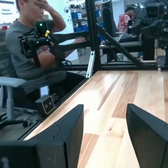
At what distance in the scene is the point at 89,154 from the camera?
297mm

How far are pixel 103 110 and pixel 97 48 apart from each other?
1.382 ft

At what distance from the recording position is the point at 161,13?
52.6 cm

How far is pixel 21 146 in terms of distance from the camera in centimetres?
3.6

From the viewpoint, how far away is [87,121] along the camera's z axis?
0.400m

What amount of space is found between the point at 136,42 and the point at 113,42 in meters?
0.408

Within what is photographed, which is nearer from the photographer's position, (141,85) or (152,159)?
(152,159)

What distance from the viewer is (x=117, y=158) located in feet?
0.910

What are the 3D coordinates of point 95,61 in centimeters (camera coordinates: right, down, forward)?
(6.0, -12.0, 78.8)

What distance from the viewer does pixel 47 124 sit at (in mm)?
414

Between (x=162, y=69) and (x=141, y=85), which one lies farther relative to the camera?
(x=162, y=69)

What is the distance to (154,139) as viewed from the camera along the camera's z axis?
0.217 ft

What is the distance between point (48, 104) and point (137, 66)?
18.64 inches

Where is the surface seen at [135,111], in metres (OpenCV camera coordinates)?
(0.031, 0.016, 0.089)

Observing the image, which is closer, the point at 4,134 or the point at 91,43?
the point at 91,43

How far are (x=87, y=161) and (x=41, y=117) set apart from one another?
0.701 feet

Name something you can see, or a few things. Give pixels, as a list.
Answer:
- person [17, 44]

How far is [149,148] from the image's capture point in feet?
0.234
